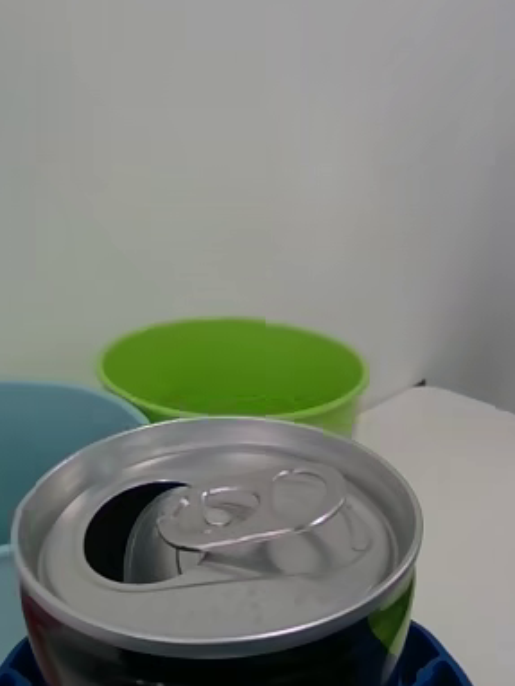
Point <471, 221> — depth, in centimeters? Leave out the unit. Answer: 94.7
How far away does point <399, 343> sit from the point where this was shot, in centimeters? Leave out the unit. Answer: 90.8
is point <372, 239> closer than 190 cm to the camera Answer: Yes.
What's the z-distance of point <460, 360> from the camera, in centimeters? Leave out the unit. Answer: 105.7
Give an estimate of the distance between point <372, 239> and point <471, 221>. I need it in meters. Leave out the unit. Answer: 0.222
